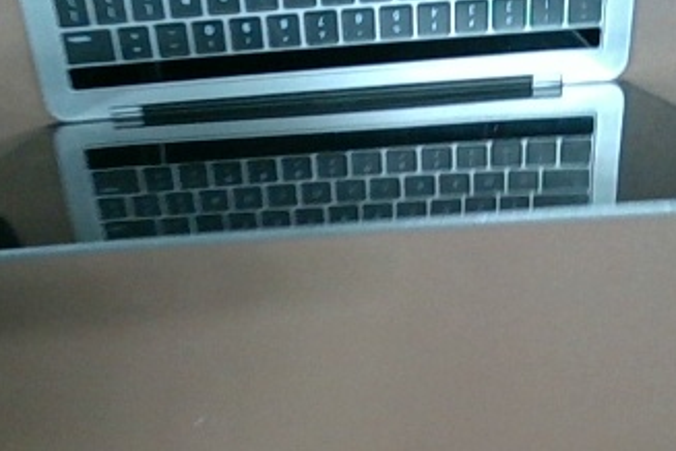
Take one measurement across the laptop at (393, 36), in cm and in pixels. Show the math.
Physical span ~ 30.6 cm
Edge pixels: (27, 36), (631, 36)
Span in pixels = 631 - 27 = 604 px
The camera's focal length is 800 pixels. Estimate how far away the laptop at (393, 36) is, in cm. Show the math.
Depth = focal length * physical span / span in pixels = 800 * 30.6 / 604 = 40.5 cm
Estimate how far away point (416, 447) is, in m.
0.54
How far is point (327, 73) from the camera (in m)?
0.41
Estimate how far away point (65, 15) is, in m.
0.40
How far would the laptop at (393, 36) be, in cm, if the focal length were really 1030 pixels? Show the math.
Depth = focal length * physical span / span in pixels = 1030 * 30.6 / 604 = 52.2 cm
